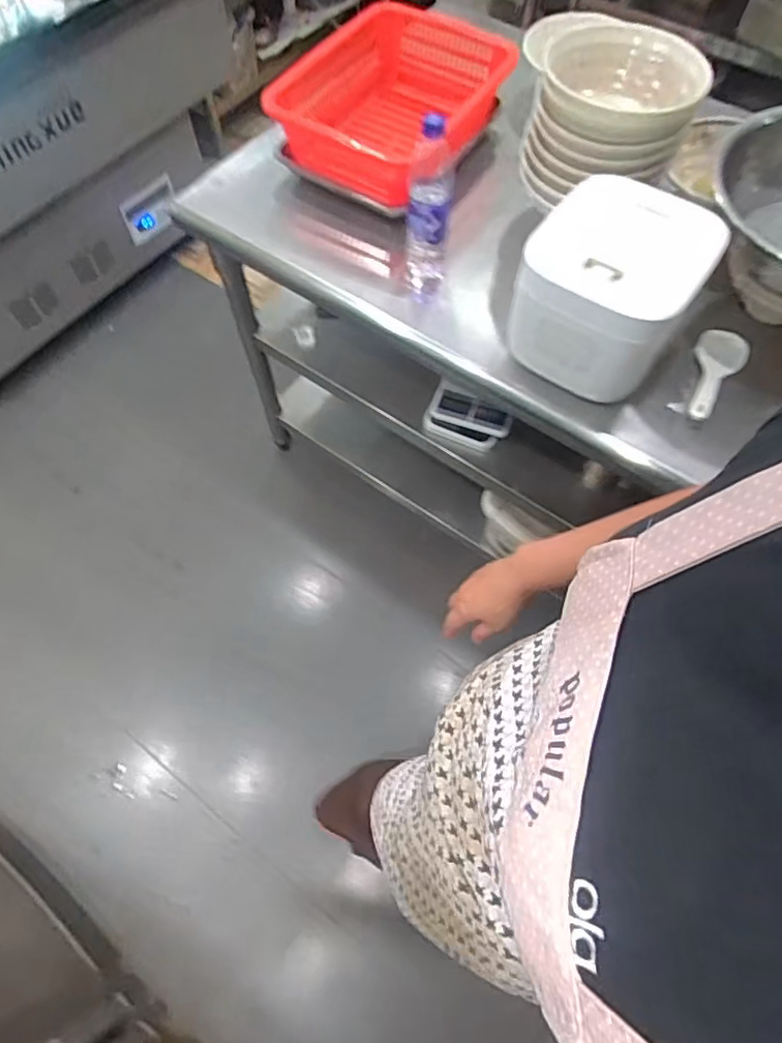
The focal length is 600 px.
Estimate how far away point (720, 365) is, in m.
0.833
